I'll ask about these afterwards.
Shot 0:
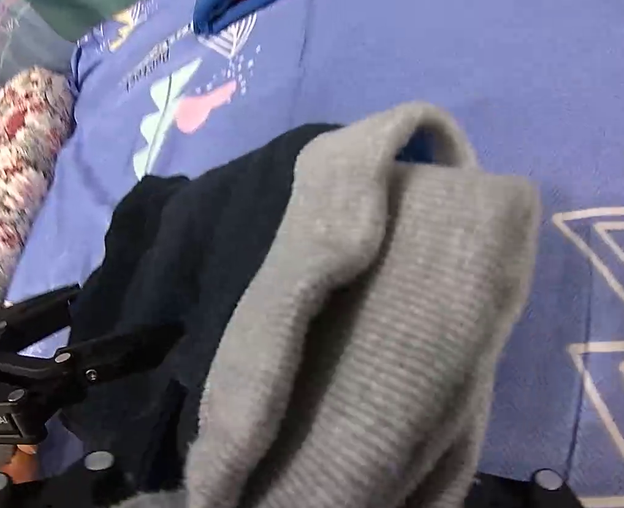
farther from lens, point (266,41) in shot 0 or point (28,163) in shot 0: Point (28,163) in shot 0.
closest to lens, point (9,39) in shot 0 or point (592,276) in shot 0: Point (592,276) in shot 0.
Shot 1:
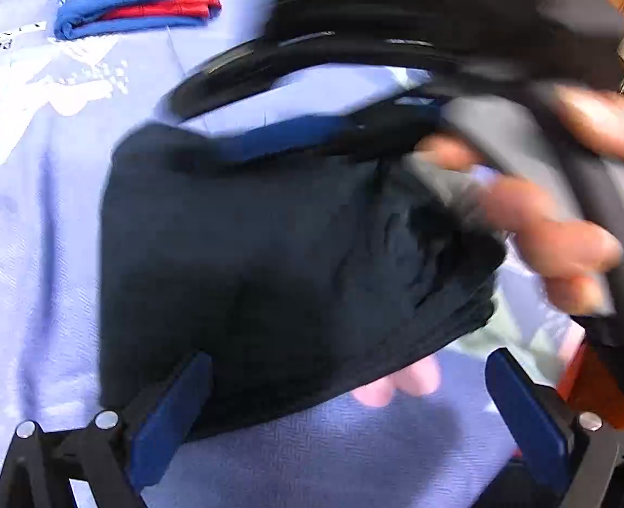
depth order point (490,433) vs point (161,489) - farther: Point (490,433).
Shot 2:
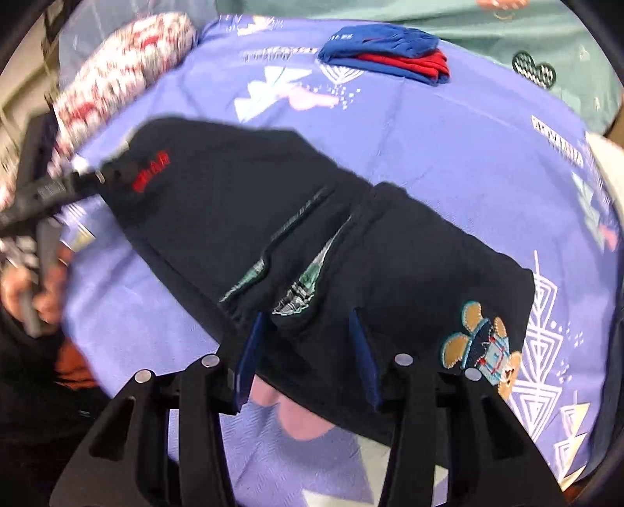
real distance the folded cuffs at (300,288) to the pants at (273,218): 2.2 in.
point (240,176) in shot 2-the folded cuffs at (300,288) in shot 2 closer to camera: The folded cuffs at (300,288) in shot 2.
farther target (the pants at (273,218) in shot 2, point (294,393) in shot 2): The pants at (273,218) in shot 2.
